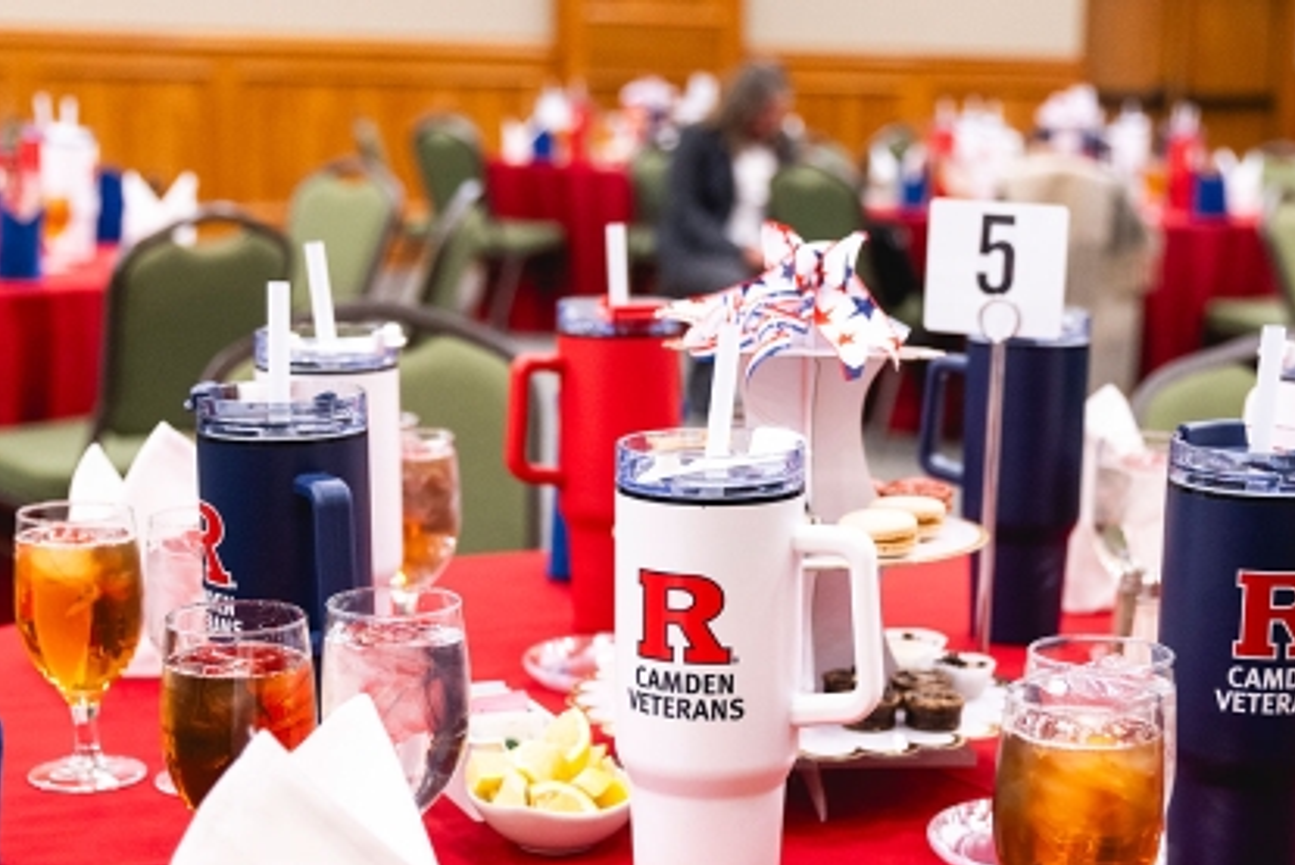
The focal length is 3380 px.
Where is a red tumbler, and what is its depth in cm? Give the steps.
Position in the image: (594, 426)
Endpoints: (575, 629), (613, 310)
Size in the image = √((613 - 575)² + (629 - 310)²) = 321 px
True size ≈ 21.9 cm
Depth = focal length · true size / size in the image = 3380 · 21.9 / 321 = 230.6 cm
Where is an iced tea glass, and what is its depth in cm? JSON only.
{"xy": [1078, 841], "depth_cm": 164.2}
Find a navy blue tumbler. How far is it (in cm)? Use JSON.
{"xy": [1265, 660], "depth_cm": 176.5}
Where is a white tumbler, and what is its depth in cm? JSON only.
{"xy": [719, 669], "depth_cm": 173.0}
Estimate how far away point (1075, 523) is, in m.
2.339
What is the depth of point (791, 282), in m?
1.969
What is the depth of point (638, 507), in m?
1.738
